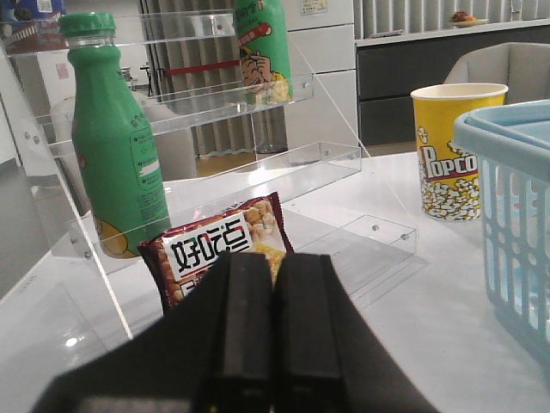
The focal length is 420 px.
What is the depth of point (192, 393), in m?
0.062
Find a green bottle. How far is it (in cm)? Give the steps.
Position in the image: (116, 142)
Endpoints: (72, 143), (150, 123)
Size in the image = sqrt((150 - 72)**2 + (143 - 123)**2) = 81 px
Real size ~ 6.5 cm
Depth = focal length * real size / size in the image = 420 * 6.5 / 81 = 33.7 cm
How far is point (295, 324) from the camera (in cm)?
8.2
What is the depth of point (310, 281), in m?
0.098
